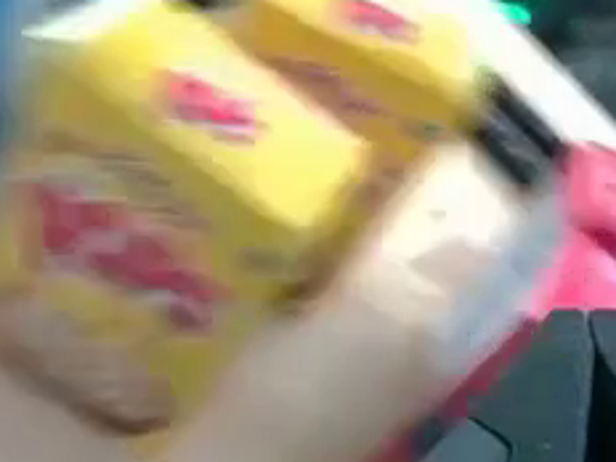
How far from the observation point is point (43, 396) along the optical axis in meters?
0.29

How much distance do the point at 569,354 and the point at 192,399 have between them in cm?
18.3

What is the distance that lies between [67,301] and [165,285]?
0.118ft

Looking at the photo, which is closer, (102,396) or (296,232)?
(296,232)

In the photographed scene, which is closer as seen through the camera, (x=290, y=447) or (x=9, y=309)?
(x=9, y=309)

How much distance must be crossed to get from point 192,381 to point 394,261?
15.1 centimetres

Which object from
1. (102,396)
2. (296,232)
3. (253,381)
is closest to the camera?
(296,232)

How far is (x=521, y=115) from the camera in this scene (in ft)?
2.38

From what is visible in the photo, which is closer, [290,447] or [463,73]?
[463,73]

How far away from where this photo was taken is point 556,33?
81.05 inches

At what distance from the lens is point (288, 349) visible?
0.34 m

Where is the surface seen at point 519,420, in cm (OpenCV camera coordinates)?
(1.8, 1.6, 7.1)

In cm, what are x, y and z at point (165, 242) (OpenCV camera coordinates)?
(-3.3, 0.3, 22.3)

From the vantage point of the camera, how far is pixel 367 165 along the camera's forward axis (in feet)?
0.91

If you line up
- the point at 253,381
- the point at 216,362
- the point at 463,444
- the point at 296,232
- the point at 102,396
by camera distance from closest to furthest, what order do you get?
1. the point at 463,444
2. the point at 296,232
3. the point at 216,362
4. the point at 102,396
5. the point at 253,381

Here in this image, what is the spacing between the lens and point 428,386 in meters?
0.35

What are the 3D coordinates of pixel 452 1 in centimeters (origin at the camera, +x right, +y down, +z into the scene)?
(13.6, -21.8, 80.2)

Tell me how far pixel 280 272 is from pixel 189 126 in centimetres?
3.9

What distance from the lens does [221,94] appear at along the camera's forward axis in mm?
213

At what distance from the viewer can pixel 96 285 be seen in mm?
245

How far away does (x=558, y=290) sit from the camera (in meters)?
0.24

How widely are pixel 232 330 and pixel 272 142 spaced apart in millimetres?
51

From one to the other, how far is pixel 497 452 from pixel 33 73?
172 millimetres
